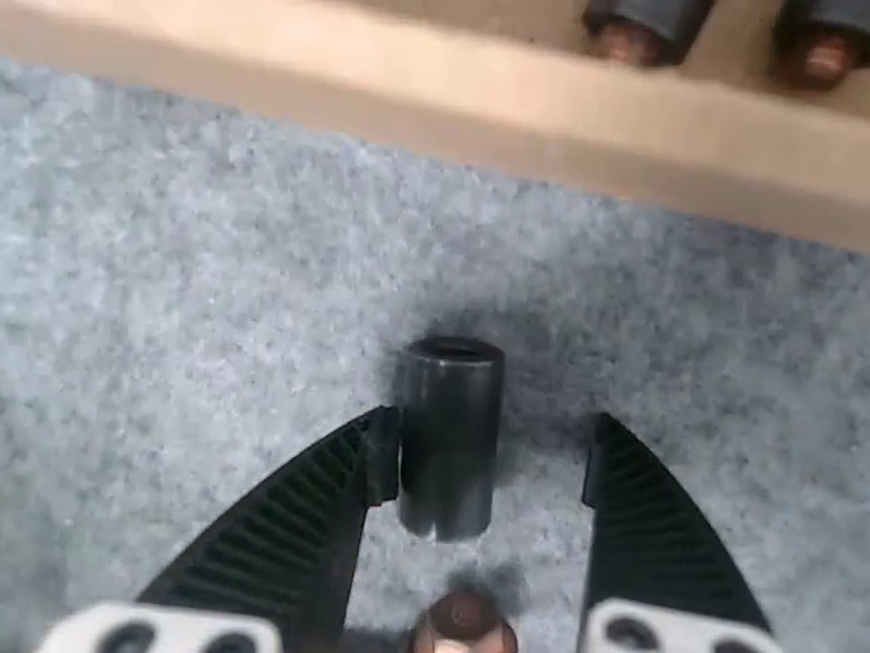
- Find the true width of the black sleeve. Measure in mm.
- 17 millimeters
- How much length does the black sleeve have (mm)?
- 36 millimeters or so.
